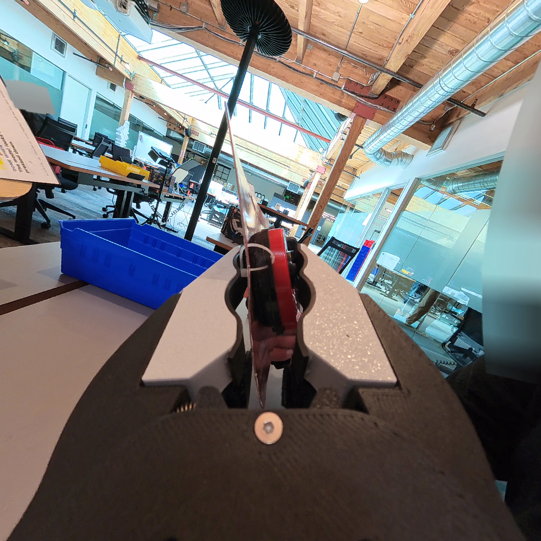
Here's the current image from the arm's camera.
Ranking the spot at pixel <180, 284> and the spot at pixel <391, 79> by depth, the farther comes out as the spot at pixel <391, 79>.
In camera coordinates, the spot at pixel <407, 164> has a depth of 4.2 m.
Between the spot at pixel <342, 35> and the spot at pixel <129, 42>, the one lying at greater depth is the spot at pixel <129, 42>.
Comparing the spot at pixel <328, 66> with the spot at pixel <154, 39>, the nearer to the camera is the spot at pixel <328, 66>.
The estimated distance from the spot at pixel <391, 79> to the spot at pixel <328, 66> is 0.9 m.
